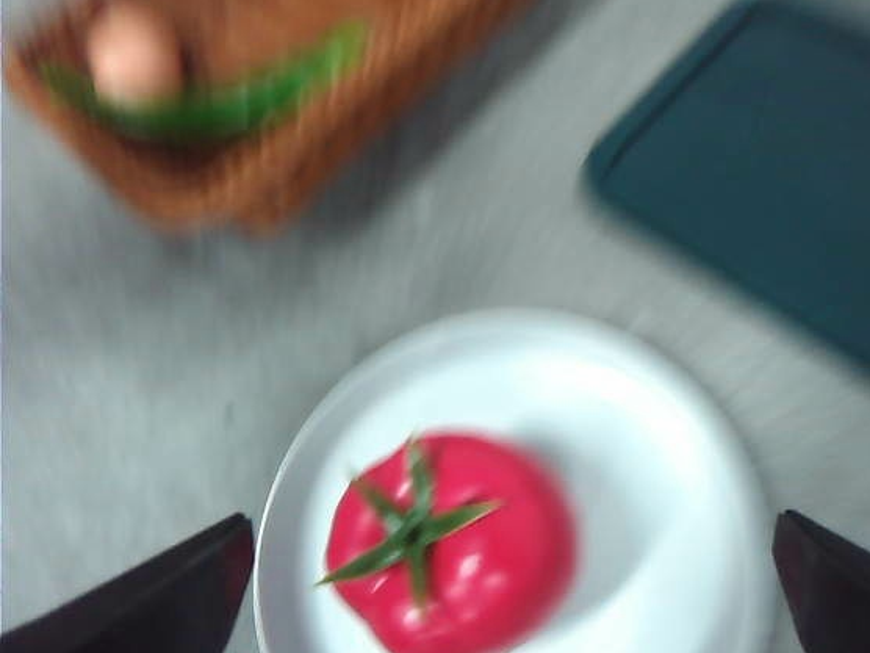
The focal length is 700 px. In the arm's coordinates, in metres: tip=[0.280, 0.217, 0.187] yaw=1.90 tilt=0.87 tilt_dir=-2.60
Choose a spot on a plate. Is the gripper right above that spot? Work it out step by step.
Plate: at (651, 650)
Where the gripper would land: (606, 635)
Offset right in the image: about 0.015 m
Offset up in the image: about -0.005 m
Image right, in the arm's axes = (cos(yaw), sin(yaw)) = (cos(1.90), sin(1.90)) = (-0.323, 0.946)
Image up, in the arm's axes = (-sin(yaw), cos(yaw)) = (-0.946, -0.323)
Move = offset right * image right + offset up * image up = 0.015 * (-0.323, 0.946) + (-0.005) * (-0.946, -0.323) = (0.000, 0.016) m
Goal = tip + move = (0.280, 0.217) + (0.000, 0.016) = (0.280, 0.233) m
Length of the move = sqrt(0.000^2 + 0.016^2) = 0.016 m
Lined up (within 0.02 m)? 0.016 < 0.02, so yes
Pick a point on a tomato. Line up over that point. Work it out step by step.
Tomato: at (449, 547)
Where the gripper would land: (606, 635)
Offset right in the image: about -0.040 m
Offset up in the image: about 0.019 m
Image right, in the arm's axes = (cos(yaw), sin(yaw)) = (cos(1.90), sin(1.90)) = (-0.323, 0.946)
Image up, in the arm's axes = (-sin(yaw), cos(yaw)) = (-0.946, -0.323)
Move = offset right * image right + offset up * image up = -0.040 * (-0.323, 0.946) + 0.019 * (-0.946, -0.323) = (-0.005, -0.044) m
Goal = tip + move = (0.280, 0.217) + (-0.005, -0.044) = (0.275, 0.173) m
Length of the move = sqrt((-0.005)^2 + (-0.044)^2) = 0.044 m
Lined up before the move (within 0.02 m)? 0.044 >= 0.02, so no
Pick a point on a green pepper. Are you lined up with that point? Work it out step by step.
Green pepper: at (207, 113)
Where the gripper would land: (606, 635)
Offset right in the image: about -0.169 m
Offset up in the image: about 0.225 m
Image right, in the arm's axes = (cos(yaw), sin(yaw)) = (cos(1.90), sin(1.90)) = (-0.323, 0.946)
Image up, in the arm's axes = (-sin(yaw), cos(yaw)) = (-0.946, -0.323)
Move = offset right * image right + offset up * image up = -0.169 * (-0.323, 0.946) + 0.225 * (-0.946, -0.323) = (-0.158, -0.233) m
Goal = tip + move = (0.280, 0.217) + (-0.158, -0.233) = (0.122, -0.016) m
Length of the move = sqrt((-0.158)^2 + (-0.233)^2) = 0.282 m
Lined up (within 0.02 m)? 0.282 >= 0.02, so no
